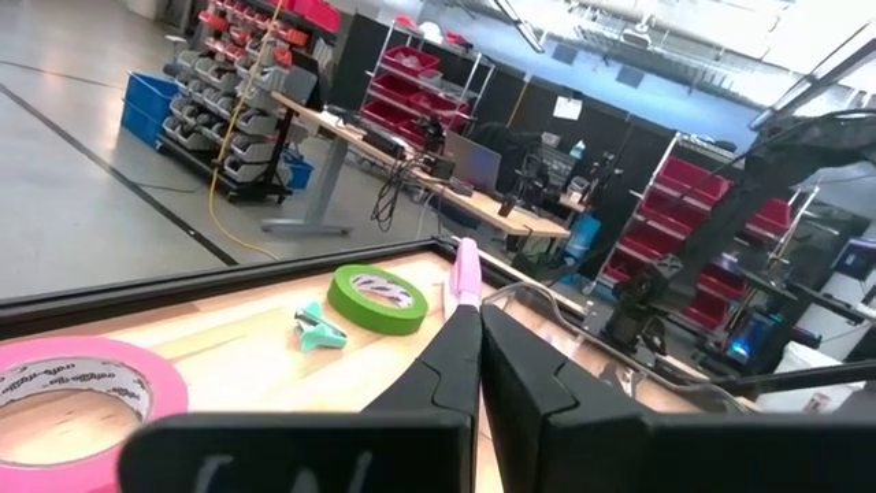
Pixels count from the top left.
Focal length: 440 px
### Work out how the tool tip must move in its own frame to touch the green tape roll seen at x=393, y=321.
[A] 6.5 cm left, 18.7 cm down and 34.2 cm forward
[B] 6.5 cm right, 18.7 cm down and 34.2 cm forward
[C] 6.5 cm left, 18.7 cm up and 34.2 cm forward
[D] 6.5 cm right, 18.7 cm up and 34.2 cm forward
A

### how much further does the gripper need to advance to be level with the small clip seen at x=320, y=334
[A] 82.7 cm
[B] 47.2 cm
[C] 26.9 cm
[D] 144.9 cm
C

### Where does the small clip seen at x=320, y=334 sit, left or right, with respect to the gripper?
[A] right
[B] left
B

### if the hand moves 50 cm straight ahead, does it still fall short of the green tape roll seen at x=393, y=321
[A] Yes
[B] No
B

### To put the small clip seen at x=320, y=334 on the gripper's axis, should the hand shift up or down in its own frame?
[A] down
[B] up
A

